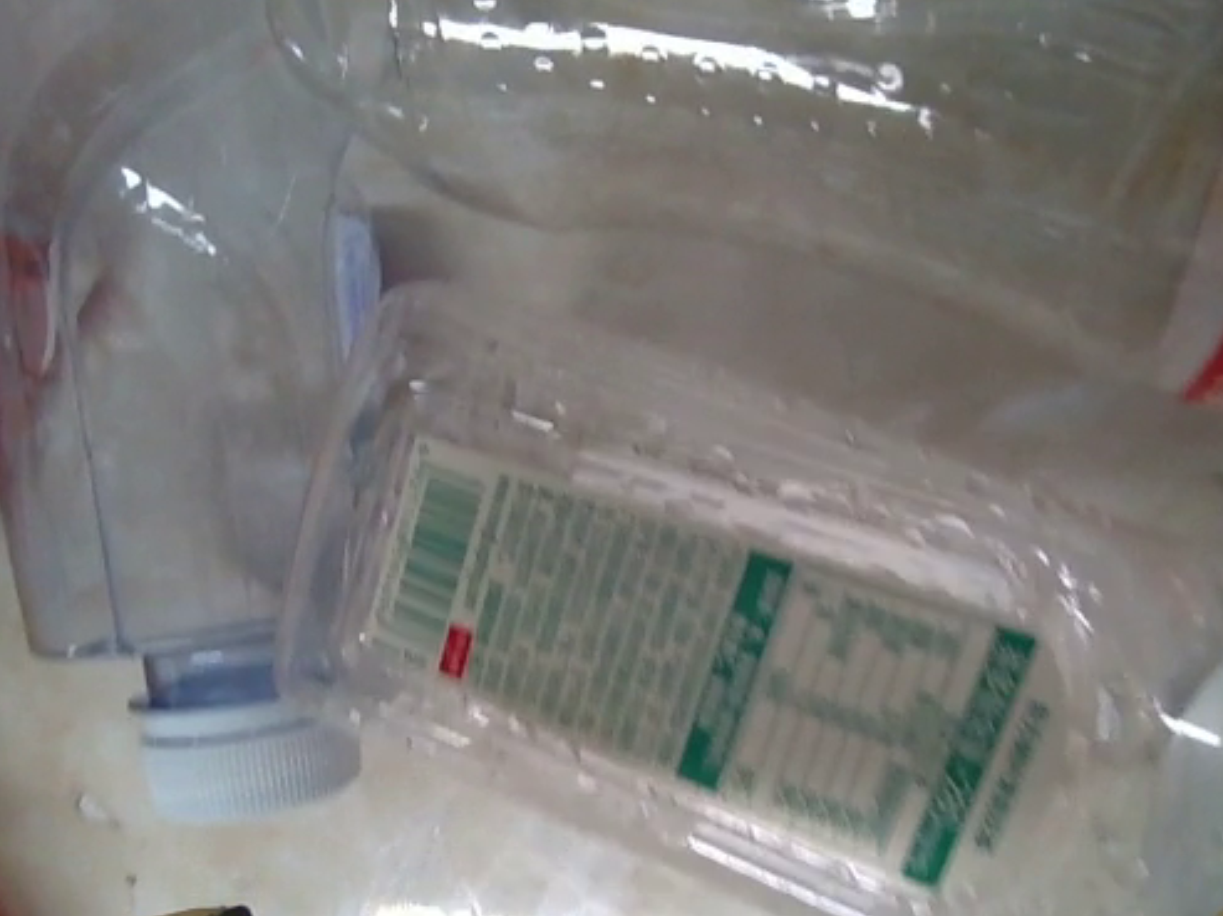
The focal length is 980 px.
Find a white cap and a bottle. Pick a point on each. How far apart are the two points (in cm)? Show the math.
White cap: pixel (261, 758), depth ≈ 14.3 cm
Bottle: pixel (145, 279), depth ≈ 16.3 cm
Difference across the image ≈ 8.3 cm
Depth difference = 16.3 - 14.3 = 2.0 cm
Total distance = sqrt(difference across the image^2 + depth difference^2) = sqrt(8.3^2 + 2.0^2) = 8.5 cm
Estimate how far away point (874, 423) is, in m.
0.156
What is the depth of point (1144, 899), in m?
0.148
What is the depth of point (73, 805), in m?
0.206
